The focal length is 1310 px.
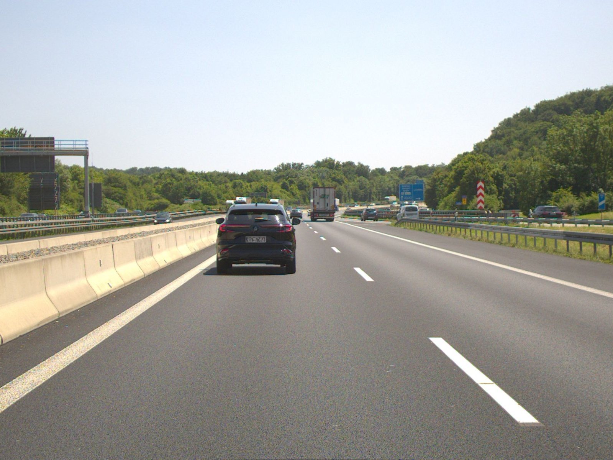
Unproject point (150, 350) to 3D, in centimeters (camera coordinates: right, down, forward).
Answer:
(-164, 126, 1387)

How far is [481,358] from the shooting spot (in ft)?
42.1

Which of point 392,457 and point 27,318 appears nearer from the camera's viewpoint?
point 392,457

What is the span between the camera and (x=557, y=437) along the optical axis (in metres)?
8.66

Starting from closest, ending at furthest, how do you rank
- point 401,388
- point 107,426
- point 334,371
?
point 107,426, point 401,388, point 334,371

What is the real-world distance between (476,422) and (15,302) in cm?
752

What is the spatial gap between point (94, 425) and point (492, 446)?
2709 millimetres

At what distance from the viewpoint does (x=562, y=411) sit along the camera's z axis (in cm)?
980

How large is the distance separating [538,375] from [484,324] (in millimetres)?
4886

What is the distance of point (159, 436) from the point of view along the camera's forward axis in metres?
8.67

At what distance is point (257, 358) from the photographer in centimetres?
1295

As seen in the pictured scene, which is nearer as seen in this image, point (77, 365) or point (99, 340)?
point (77, 365)

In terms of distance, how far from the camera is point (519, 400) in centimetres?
1027

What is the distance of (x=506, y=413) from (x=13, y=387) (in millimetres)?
4072

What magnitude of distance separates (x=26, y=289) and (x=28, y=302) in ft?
0.57

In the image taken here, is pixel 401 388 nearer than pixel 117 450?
No

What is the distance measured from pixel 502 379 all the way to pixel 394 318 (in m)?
5.57

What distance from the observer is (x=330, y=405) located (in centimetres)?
999

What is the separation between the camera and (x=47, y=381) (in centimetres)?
1128

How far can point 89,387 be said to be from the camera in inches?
428

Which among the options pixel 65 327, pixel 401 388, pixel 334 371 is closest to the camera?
pixel 401 388

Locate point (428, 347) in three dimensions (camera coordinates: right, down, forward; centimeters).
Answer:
(132, 126, 1422)

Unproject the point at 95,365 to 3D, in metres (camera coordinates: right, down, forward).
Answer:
(-1.98, 1.26, 12.31)
